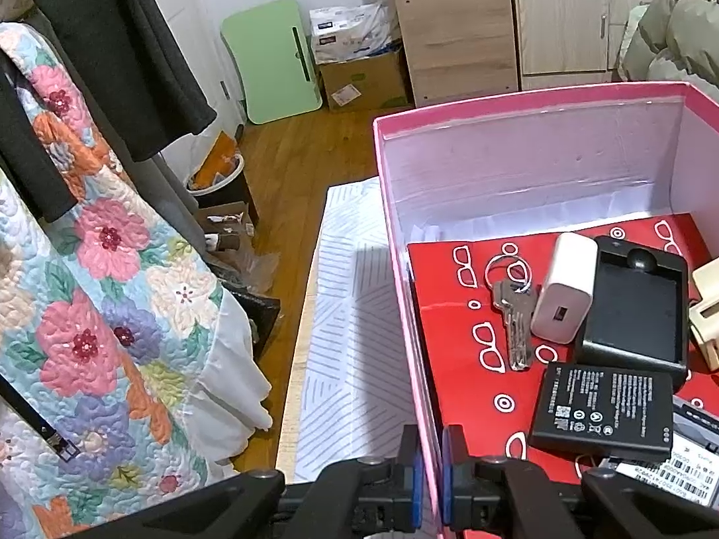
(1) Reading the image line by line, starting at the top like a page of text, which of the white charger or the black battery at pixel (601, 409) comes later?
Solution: the black battery
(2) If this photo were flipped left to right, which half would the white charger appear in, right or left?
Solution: left
